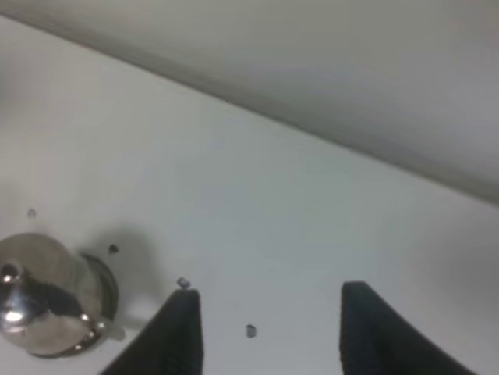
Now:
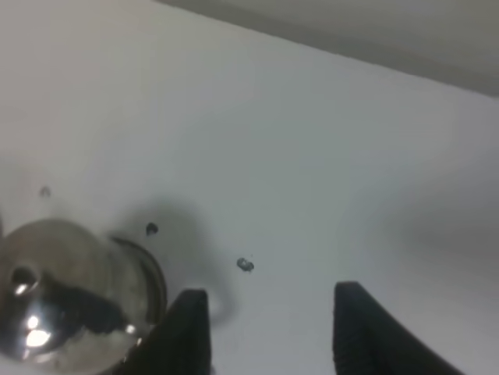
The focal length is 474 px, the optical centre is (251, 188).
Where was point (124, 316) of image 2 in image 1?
[81, 307]
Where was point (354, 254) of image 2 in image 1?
[267, 281]
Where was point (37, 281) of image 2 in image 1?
[18, 275]
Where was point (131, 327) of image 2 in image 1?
[85, 316]
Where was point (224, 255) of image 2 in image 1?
[167, 274]
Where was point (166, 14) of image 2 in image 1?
[147, 80]
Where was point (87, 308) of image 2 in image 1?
[53, 298]
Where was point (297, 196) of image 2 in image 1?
[230, 233]
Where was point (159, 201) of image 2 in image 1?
[122, 227]
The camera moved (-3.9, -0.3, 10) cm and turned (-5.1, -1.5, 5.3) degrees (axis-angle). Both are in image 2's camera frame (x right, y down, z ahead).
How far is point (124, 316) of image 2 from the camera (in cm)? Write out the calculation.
In image 1: (81, 307)
Lens distortion: small
With the camera's turn undone = (81, 307) rotated by (5.1, 1.5, -5.3) degrees = (107, 276)
Disparity in y = 276 - 316 = -40 px
Pixels from centre = 276 - 188 = 88 px
Depth = (focal length · move down - pixels from centre · move ahead) / disparity = (474 · (-0.3) - 88 · 10) / (-40) = (-142.2 - 880) / (-40) = -1022.2 / (-40) = 25.6 cm
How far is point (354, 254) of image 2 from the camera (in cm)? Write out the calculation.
In image 1: (267, 281)
Lens distortion: small
With the camera's turn undone = (267, 281) rotated by (5.1, 1.5, -5.3) degrees = (286, 236)
Disparity in x = 286 - 354 = -68 px
Pixels from centre = 286 - 251 = 35 px
Depth = (focal length · move right - pixels from centre · move ahead) / disparity = (474 · (-3.9) - 35 · 10) / (-68) = (-1848.6 - 350) / (-68) = -2198.6 / (-68) = 32.3 cm
